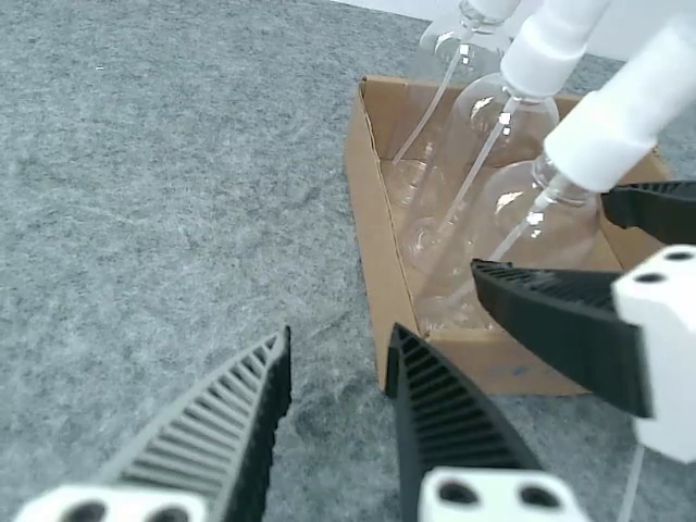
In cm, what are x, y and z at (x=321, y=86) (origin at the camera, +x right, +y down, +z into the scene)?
(-1.6, -12.0, 33.0)

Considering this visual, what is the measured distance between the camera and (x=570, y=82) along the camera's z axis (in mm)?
399

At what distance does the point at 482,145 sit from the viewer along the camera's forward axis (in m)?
0.187

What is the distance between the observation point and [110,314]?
204 millimetres

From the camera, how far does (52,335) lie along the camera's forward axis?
195 mm

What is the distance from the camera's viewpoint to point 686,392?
0.308ft

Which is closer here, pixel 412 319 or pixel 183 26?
pixel 412 319

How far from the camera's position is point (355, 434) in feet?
0.633

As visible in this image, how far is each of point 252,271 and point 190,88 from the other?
0.466ft

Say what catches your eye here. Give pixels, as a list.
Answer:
- round clear bottle (533, 218)

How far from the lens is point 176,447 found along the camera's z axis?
0.282 feet

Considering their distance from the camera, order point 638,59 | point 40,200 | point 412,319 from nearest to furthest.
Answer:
point 638,59 < point 412,319 < point 40,200

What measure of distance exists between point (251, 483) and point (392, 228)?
0.125m

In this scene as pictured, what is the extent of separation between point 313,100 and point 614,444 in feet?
0.831

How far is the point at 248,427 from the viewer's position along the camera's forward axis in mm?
92

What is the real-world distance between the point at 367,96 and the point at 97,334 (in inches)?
6.69

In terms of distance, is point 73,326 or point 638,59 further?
point 73,326

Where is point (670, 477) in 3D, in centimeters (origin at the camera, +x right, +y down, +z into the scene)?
(13.8, 9.1, 20.7)
